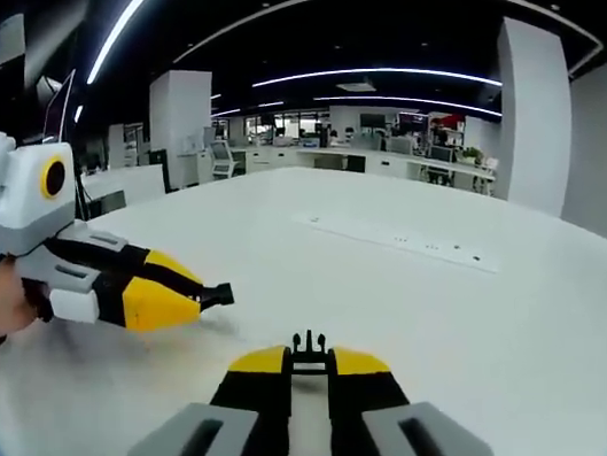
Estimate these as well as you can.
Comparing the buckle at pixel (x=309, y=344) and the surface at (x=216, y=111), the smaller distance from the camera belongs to the buckle at pixel (x=309, y=344).
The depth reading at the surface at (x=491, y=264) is 0.22 m.
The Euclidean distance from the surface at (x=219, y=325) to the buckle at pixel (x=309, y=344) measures 0.07 m.
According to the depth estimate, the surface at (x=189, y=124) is 4.04 m from the camera.
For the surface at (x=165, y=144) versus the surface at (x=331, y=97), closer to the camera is the surface at (x=165, y=144).
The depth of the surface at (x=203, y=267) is 0.23 m.
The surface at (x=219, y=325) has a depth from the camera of 0.15 m.
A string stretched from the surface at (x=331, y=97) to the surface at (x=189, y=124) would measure 2.89 m.
